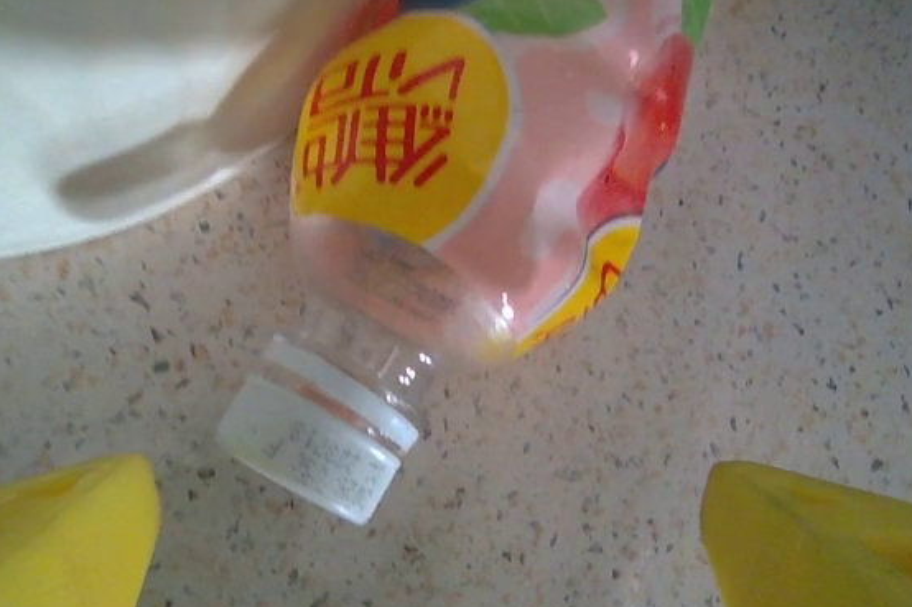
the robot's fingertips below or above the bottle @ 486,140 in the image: Below.
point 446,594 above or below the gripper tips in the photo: Below.
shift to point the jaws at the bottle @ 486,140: 9 millimetres right / 44 millimetres up.
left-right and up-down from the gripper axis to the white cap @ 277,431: 23 millimetres left / 5 millimetres up.
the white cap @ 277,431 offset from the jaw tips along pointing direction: 7 millimetres.
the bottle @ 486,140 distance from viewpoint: 98 millimetres.
